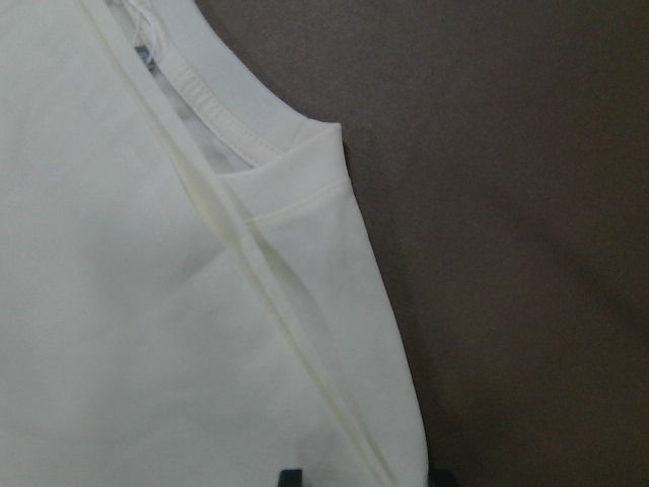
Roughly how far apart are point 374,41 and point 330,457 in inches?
6.18

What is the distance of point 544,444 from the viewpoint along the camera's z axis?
0.495ft

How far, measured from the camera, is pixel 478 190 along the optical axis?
6.69 inches

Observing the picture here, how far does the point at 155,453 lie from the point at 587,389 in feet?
0.49

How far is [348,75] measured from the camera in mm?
187

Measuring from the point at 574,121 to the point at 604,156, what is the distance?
0.054ft

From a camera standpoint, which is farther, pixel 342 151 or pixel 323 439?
pixel 342 151

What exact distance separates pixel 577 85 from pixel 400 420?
0.445ft

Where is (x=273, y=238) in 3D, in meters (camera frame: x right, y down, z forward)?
(-0.020, -0.001, 0.180)

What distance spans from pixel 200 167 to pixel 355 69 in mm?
73

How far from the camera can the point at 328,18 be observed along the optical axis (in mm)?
194

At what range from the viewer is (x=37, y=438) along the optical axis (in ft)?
0.59

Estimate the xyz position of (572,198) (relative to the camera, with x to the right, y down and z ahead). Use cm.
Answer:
(8.6, -1.5, 16.4)

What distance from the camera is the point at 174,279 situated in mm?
183

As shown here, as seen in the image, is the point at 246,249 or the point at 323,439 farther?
the point at 246,249

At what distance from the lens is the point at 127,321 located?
7.21 inches

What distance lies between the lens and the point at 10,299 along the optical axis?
0.634ft

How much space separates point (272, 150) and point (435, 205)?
0.217ft

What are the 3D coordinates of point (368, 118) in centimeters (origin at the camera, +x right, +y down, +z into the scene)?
(1.7, -4.8, 18.2)

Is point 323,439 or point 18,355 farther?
point 18,355

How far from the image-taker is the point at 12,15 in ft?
0.72
